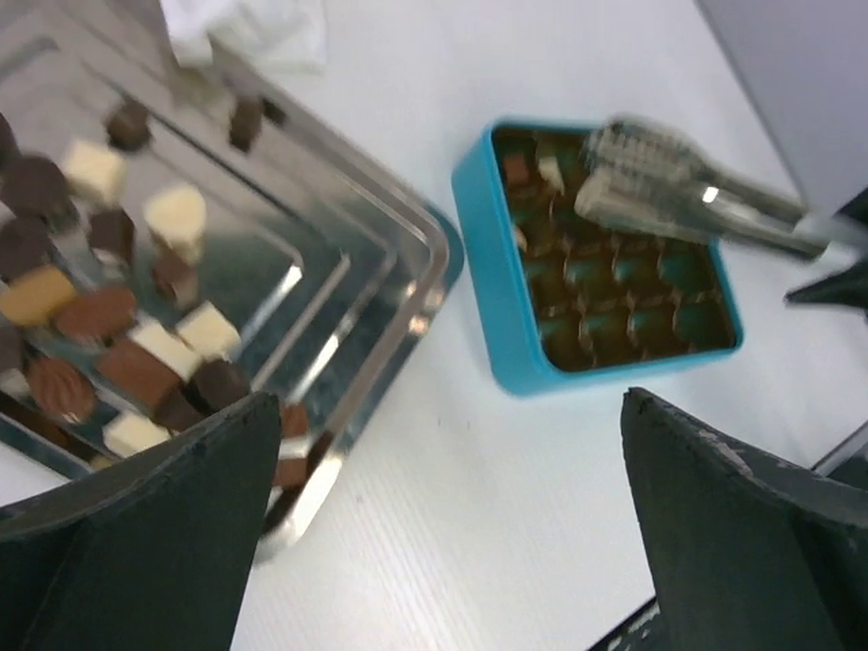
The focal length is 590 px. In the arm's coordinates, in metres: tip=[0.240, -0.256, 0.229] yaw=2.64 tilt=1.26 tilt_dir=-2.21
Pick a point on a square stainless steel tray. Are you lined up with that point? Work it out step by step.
Square stainless steel tray: pixel (334, 257)
Spot straight below the gripper: (310, 477)
Offset right in the image ≈ 0.005 m
Offset up in the image ≈ 0.139 m
Image right, in the arm's axes = (cos(yaw), sin(yaw)) = (cos(2.64), sin(2.64)) = (-0.877, 0.481)
Image up, in the arm's axes = (-sin(yaw), cos(yaw)) = (-0.481, -0.877)
Move = offset right * image right + offset up * image up = 0.005 * (-0.877, 0.481) + 0.139 * (-0.481, -0.877) = (-0.071, -0.119) m
Goal = tip + move = (0.240, -0.256) + (-0.071, -0.119) = (0.169, -0.375) m
Length of the move = sqrt((-0.071)^2 + (-0.119)^2) = 0.139 m
Lined up (within 0.02 m)? 0.139 >= 0.02, so no
